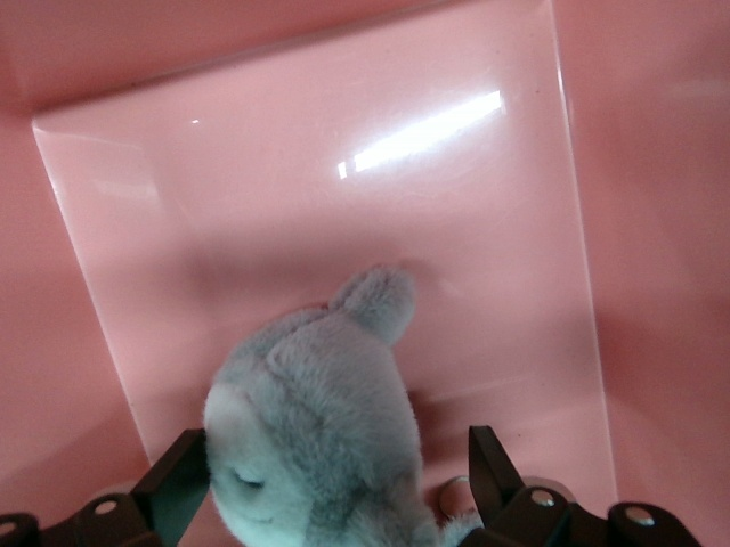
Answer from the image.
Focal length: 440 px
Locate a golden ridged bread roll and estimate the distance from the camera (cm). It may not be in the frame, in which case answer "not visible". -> not visible
